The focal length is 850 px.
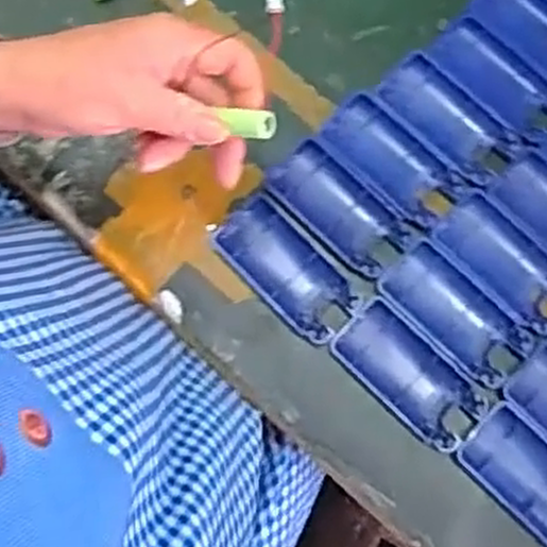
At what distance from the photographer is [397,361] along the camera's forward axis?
0.517m

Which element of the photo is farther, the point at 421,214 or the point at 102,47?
the point at 421,214

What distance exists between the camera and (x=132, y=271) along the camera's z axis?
1.754 ft

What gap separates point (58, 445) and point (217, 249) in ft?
0.680

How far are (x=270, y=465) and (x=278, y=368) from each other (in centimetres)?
7.4

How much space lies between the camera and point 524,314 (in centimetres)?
51.7

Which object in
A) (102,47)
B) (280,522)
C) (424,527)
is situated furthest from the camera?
(280,522)

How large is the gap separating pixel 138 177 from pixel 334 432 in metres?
0.200

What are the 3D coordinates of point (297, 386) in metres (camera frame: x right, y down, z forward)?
(0.015, 0.068, 0.529)

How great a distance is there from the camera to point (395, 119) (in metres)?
0.539

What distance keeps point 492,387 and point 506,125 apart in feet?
0.545

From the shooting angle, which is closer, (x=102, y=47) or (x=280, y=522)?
(x=102, y=47)

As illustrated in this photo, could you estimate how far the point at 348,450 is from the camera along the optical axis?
1.714ft

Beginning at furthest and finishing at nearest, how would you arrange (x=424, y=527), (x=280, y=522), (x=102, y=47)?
(x=280, y=522), (x=424, y=527), (x=102, y=47)

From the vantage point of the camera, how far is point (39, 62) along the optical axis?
39.8 cm

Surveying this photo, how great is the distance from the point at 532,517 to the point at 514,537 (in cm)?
1.9

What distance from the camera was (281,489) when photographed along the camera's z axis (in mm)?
575

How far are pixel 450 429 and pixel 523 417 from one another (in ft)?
0.145

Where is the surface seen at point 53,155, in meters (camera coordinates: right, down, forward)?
(-0.140, -0.076, 0.544)

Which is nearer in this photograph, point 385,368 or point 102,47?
point 102,47

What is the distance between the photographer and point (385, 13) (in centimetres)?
56.2

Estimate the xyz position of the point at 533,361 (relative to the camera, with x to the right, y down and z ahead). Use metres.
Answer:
(0.157, 0.053, 0.513)

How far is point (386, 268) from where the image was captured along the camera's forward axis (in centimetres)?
52.4
